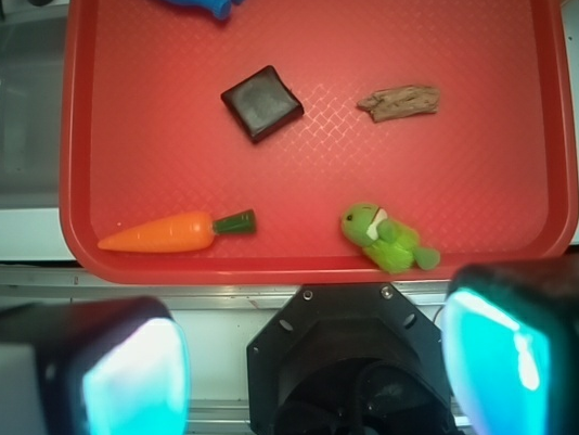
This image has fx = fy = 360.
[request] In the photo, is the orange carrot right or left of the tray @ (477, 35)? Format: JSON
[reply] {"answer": "left"}
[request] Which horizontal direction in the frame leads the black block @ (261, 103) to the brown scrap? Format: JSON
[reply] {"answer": "right"}
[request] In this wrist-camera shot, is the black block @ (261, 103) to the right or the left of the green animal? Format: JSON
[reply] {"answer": "left"}
